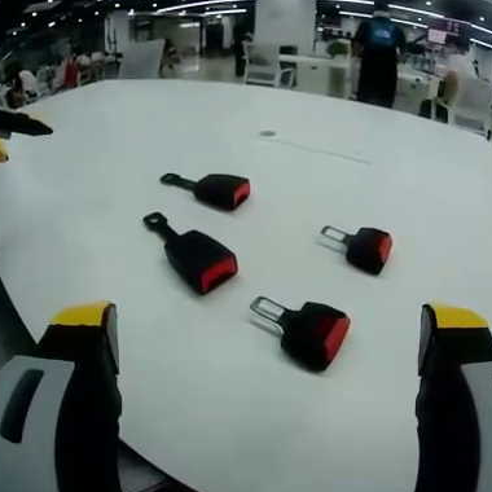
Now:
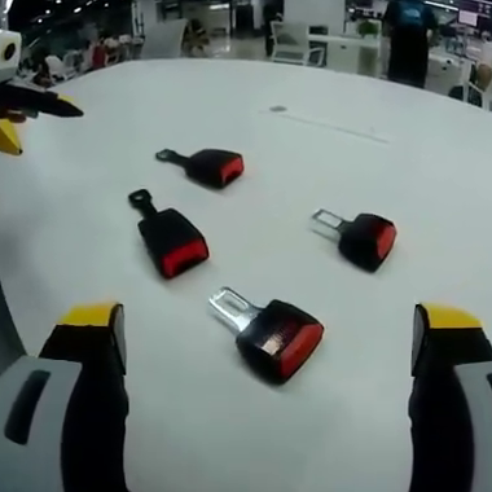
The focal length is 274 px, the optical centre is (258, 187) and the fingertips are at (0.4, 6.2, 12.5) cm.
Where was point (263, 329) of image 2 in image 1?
[302, 327]
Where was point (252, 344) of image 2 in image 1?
[295, 340]
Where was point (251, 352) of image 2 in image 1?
[294, 347]
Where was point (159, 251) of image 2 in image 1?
[193, 271]
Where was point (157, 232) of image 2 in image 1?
[185, 252]
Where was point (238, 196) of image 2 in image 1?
[249, 216]
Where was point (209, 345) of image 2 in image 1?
[250, 346]
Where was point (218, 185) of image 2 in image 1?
[229, 207]
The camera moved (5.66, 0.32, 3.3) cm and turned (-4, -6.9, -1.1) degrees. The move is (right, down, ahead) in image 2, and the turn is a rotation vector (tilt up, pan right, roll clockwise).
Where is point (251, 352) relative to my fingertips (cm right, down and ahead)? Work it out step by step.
In image 1: (294, 347)
Lens distortion: too large to triangulate
Depth ≈ 16.1 cm
Right of the camera ≈ -0.4 cm
Down from the camera ≈ 11.2 cm
Offset = (right, down, depth) − fingertips = (-0.4, 11.2, 16.1) − (0.4, 6.2, 12.5) = (-0.8, 5.0, 3.6) cm
Between the fingers? no
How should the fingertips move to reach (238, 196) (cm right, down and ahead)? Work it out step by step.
In image 1: (249, 216)
Lens distortion: small
With the camera's turn undone = (249, 216) rotated by (4, 6.9, 1.1) degrees = (282, 197)
Shift in x = 282 − 238 = 44 px
Pixels from centre = 282 − 258 = 24 px
Depth = (focal length × move right − pixels from centre × move ahead) / shift = (274 × 5.66 − 24 × 3.3) / 44 = (1550.84 − 79.2) / 44 = 1471.64 / 44 = 33.4 cm
Right of the camera ≈ -2.3 cm
Down from the camera ≈ 1.0 cm
Offset = (right, down, depth) − fingertips = (-2.3, 1.0, 33.4) − (0.4, 6.2, 12.5) = (-2.7, -5.2, 20.9) cm
Between the fingers? no
